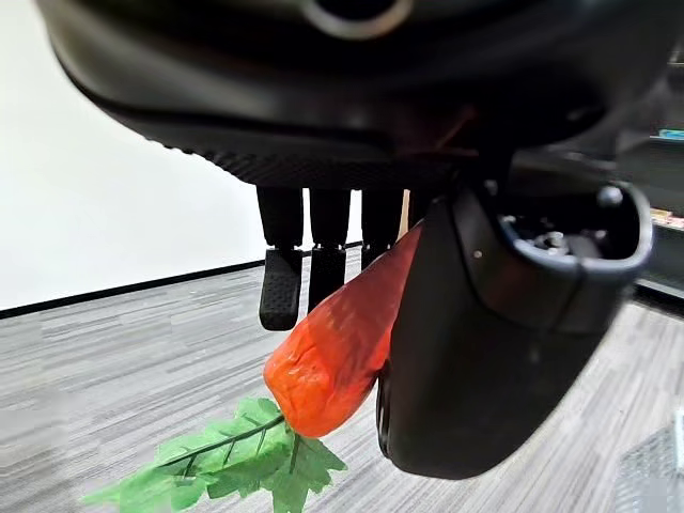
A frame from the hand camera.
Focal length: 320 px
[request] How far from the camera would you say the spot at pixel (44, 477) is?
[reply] About 0.80 m
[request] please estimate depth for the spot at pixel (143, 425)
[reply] About 0.98 m
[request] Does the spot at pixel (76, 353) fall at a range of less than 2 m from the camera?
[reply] Yes
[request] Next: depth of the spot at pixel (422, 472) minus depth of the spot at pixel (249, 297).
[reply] About -1.68 m
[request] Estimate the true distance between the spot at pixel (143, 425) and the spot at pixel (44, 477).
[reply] About 0.24 m
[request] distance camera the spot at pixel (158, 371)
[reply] About 1.21 m
